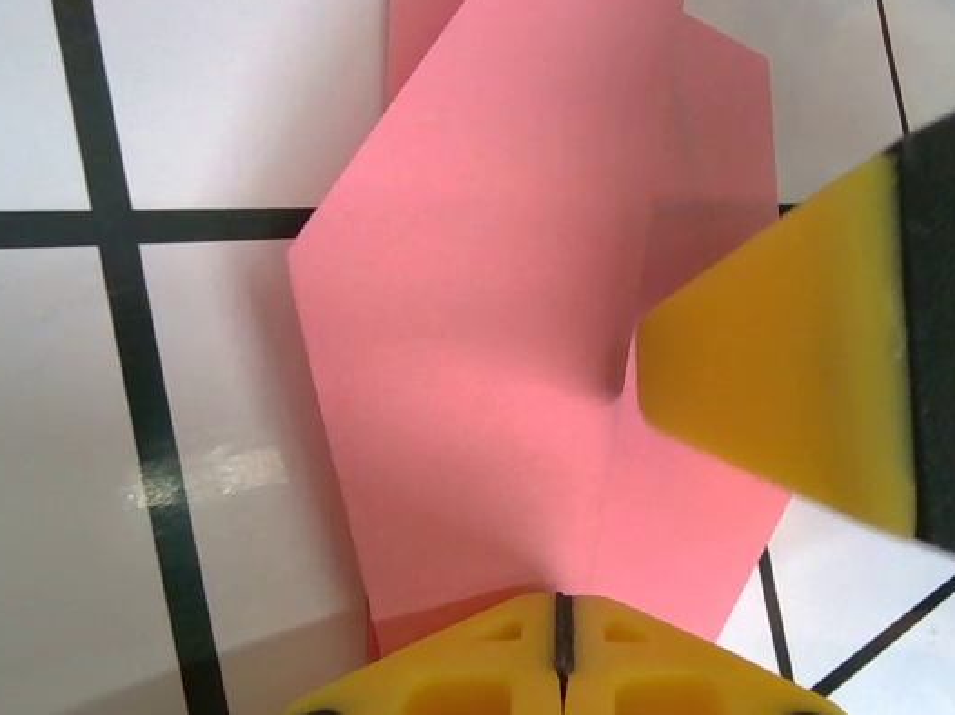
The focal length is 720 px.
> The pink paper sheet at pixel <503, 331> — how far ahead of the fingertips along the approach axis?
approximately 21 mm
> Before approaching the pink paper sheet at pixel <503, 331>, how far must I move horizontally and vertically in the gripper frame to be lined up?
left 8 mm, up 34 mm
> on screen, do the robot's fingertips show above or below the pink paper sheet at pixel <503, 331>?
below
